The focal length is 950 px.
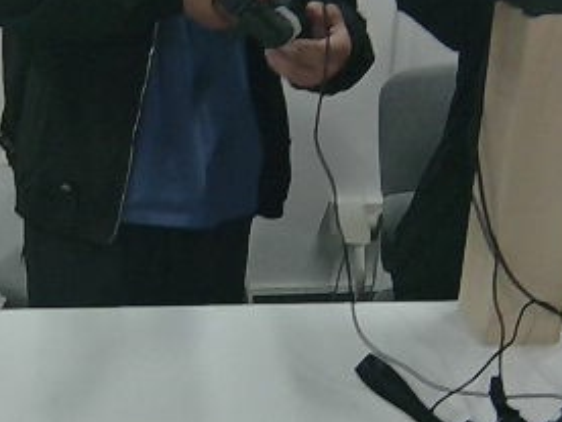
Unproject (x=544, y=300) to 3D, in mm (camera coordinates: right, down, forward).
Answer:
(300, 103, 1111)

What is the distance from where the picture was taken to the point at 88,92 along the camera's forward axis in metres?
1.285

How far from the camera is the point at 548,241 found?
1.083 meters

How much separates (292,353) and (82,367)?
0.247 meters

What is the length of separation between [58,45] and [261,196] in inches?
15.95

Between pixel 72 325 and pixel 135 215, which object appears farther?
pixel 135 215

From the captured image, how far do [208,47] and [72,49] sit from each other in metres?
0.191

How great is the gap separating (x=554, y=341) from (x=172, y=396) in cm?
45.7

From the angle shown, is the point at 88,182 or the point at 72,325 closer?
the point at 72,325

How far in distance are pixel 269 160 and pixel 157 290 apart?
0.265 metres

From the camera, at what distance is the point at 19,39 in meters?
1.262

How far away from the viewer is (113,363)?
1.076 m

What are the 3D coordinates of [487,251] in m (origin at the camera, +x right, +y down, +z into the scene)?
(0.232, 0.047, 1.094)

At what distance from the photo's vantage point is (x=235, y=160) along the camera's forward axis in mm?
1410

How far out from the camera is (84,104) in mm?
1291

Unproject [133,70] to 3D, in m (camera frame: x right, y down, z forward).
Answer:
(-0.200, -0.191, 1.283)

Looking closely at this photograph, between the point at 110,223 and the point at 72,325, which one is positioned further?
the point at 110,223

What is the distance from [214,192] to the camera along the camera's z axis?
140.4 centimetres

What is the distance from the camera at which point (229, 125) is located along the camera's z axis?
138.2cm

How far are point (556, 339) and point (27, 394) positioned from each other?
0.614 m

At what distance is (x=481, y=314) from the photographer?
3.707ft
